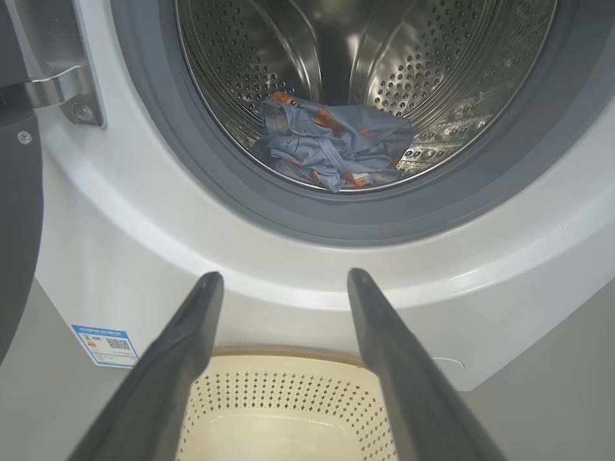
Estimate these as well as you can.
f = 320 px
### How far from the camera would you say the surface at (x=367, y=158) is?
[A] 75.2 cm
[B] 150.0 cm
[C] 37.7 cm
[C] 37.7 cm

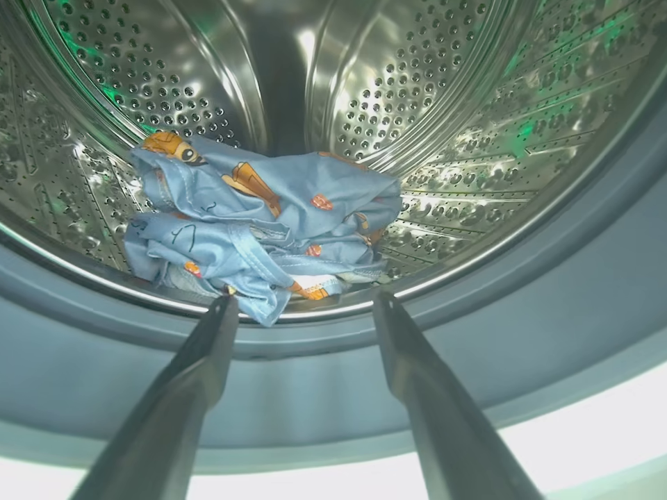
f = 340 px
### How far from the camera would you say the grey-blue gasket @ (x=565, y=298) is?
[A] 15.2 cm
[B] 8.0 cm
[A] 15.2 cm

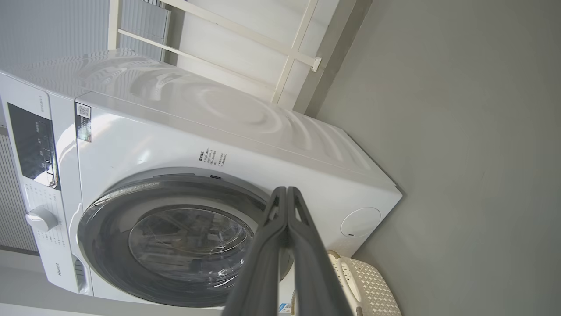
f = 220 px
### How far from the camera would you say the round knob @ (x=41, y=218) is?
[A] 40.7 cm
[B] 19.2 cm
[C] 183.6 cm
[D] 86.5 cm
[A] 40.7 cm

